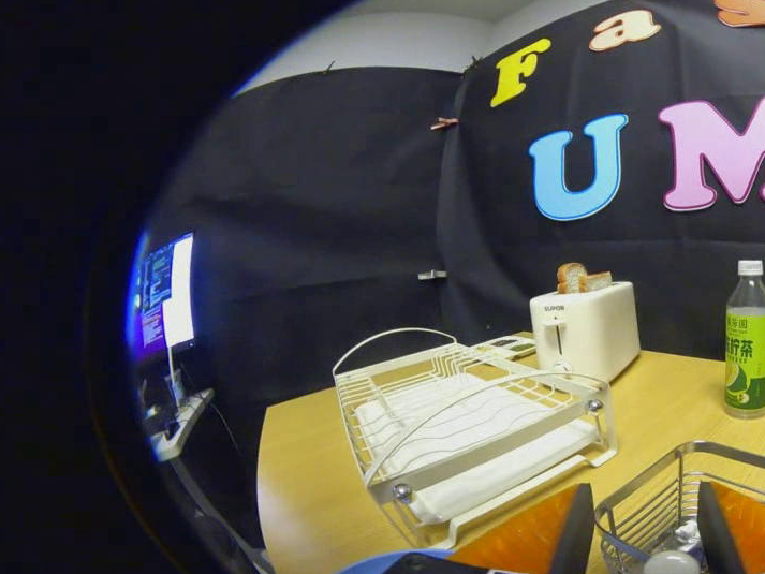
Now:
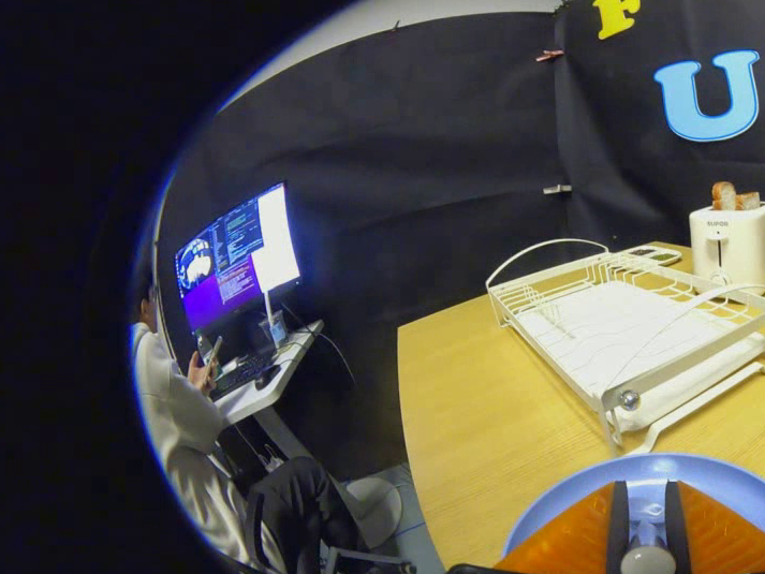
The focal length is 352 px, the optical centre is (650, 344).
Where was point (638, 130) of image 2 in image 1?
[510, 210]
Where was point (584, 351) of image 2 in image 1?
[410, 442]
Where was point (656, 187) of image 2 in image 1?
[524, 272]
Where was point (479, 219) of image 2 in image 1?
[356, 300]
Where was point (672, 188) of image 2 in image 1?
[537, 273]
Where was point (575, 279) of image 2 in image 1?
[420, 371]
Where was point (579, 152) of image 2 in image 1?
[456, 235]
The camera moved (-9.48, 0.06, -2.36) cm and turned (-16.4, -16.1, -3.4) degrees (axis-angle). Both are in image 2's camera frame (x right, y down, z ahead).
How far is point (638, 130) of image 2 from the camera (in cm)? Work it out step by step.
In image 1: (510, 210)
Lens distortion: too large to triangulate
Depth ≈ 78.9 cm
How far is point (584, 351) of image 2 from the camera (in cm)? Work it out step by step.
In image 1: (410, 442)
Lens distortion: too large to triangulate
Depth ≈ 42.9 cm
